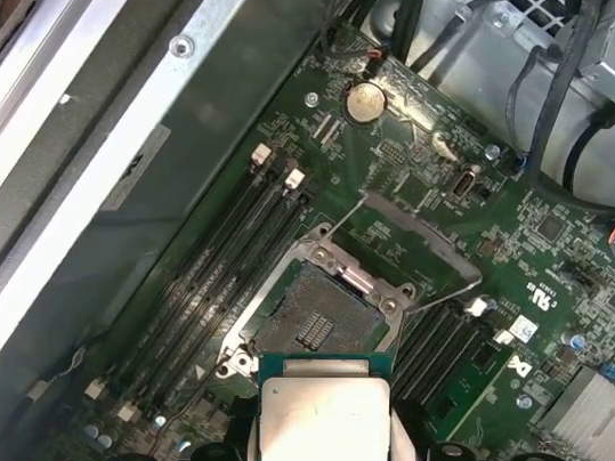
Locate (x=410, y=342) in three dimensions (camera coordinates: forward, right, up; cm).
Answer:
(24.7, 5.6, -6.2)

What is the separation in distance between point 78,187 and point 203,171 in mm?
126

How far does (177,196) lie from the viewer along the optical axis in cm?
20.3

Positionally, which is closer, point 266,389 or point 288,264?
point 266,389

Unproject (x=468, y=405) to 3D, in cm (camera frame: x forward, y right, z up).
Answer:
(22.2, 8.0, -8.7)

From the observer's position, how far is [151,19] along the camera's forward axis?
3.55 inches

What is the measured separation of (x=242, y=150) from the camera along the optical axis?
0.241 m

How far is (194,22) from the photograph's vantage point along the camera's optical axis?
0.092 m

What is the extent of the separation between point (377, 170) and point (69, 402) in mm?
213

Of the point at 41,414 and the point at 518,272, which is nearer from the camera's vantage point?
the point at 41,414

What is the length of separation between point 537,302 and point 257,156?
175mm

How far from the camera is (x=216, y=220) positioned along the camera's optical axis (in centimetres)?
23.8

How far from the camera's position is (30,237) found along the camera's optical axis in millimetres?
92

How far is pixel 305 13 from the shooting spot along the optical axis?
0.192m

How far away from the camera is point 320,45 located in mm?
239

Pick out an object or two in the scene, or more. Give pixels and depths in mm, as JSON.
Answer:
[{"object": "open square socket", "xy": [318, 313], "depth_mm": 245}, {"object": "coin battery", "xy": [364, 102], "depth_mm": 238}, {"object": "cpu", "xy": [323, 433], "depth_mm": 142}]

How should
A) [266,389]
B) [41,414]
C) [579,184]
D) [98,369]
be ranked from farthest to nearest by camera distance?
[579,184] > [98,369] > [41,414] > [266,389]

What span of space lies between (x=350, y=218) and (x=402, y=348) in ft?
0.253
